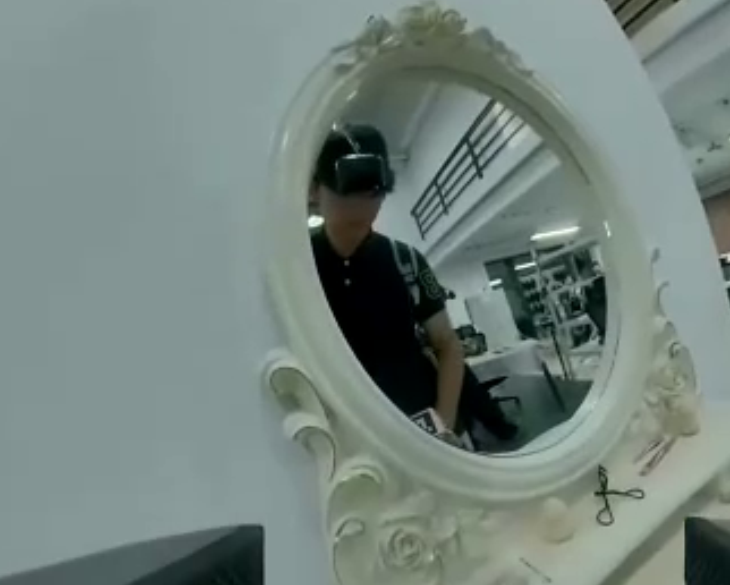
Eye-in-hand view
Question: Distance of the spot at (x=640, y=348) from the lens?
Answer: The camera sees the spot at (x=640, y=348) at a depth of 42.6 cm.

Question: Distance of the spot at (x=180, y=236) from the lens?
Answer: The camera sees the spot at (x=180, y=236) at a depth of 39.3 cm.

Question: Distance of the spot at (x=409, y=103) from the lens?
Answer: The camera sees the spot at (x=409, y=103) at a depth of 51.4 cm.

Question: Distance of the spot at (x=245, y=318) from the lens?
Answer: The camera sees the spot at (x=245, y=318) at a depth of 36.9 cm.

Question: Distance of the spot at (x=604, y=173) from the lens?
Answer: The camera sees the spot at (x=604, y=173) at a depth of 50.7 cm.

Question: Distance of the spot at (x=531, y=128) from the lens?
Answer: The camera sees the spot at (x=531, y=128) at a depth of 52.1 cm.

